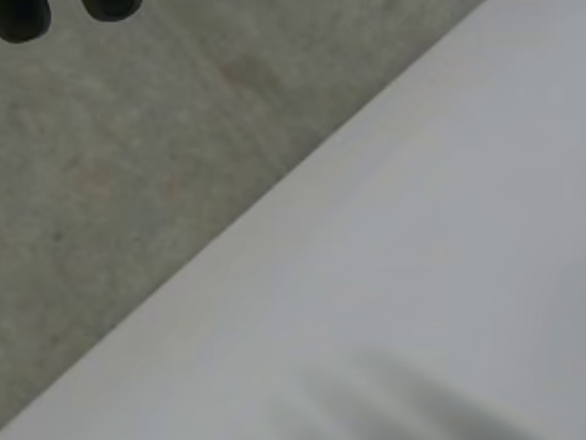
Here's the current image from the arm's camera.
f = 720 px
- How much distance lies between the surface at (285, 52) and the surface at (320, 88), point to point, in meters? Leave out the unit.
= 0.052
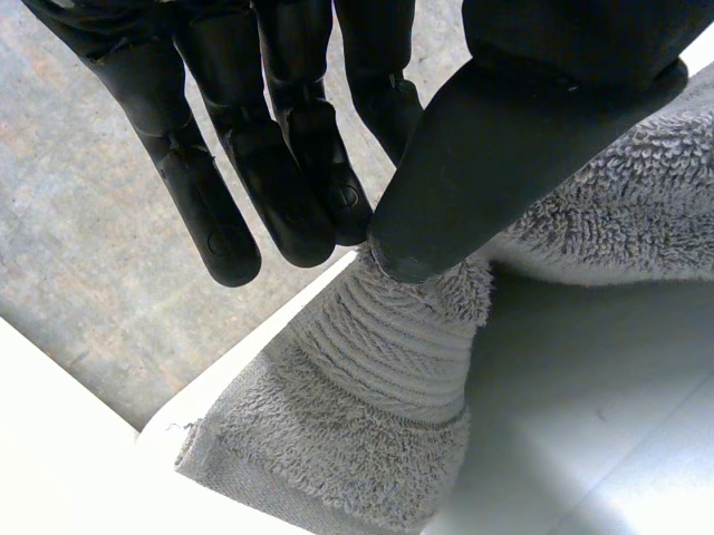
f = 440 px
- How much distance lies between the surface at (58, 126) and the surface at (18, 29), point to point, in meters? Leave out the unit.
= 0.115
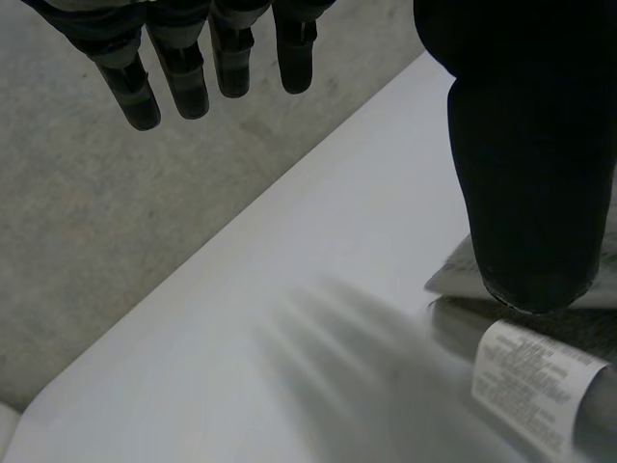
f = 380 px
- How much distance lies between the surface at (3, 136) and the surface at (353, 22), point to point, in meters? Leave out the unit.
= 0.626
